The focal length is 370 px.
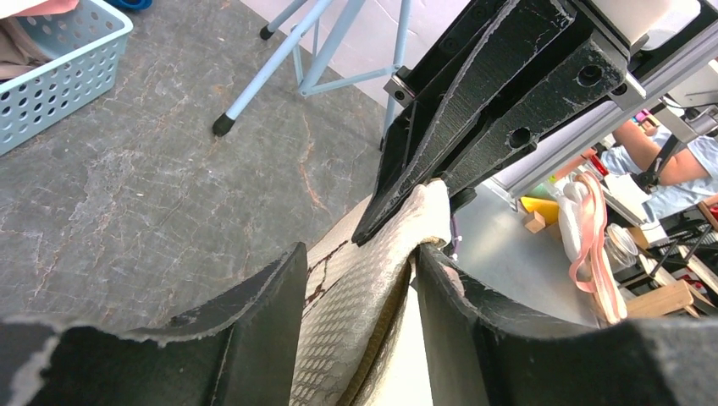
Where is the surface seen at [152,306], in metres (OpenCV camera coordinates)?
(-0.177, 0.086, 0.304)

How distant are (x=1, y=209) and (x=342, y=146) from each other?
15.75 inches

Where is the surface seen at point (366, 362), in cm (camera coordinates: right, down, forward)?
(0.0, 5.8, 13.3)

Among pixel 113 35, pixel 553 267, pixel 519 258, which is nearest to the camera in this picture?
pixel 113 35

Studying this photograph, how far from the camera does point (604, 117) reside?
68.4 centimetres

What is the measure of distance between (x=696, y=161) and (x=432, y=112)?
1.625 metres

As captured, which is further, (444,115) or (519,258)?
(519,258)

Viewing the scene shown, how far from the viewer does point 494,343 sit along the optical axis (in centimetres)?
6.0

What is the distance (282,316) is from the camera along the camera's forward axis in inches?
4.07

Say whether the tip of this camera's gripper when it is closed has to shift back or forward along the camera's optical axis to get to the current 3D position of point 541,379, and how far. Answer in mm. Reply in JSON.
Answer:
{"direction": "back", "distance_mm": 99}

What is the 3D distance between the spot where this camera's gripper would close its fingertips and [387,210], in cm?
2.2

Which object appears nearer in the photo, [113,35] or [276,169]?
[113,35]

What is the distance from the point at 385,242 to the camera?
148 mm

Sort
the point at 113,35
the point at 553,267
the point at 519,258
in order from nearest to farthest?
the point at 113,35 → the point at 519,258 → the point at 553,267

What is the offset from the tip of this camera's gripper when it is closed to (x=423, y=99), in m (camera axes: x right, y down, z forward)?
(0.032, -0.072, 0.036)

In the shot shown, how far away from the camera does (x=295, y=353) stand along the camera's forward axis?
0.121 m

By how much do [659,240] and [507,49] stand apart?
159.51 inches

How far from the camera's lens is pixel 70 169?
331 millimetres

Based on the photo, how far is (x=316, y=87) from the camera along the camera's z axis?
1.803ft

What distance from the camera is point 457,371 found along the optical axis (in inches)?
3.26

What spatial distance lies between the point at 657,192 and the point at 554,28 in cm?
166.6

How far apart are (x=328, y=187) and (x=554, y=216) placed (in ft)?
1.784

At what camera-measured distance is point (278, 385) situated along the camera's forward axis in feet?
0.327

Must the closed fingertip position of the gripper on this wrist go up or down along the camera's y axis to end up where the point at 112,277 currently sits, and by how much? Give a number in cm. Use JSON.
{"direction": "down", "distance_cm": 4.2}

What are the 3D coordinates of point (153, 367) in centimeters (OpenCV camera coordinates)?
(-2.7, 2.1, 4.6)

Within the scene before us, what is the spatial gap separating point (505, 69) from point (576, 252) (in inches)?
27.07
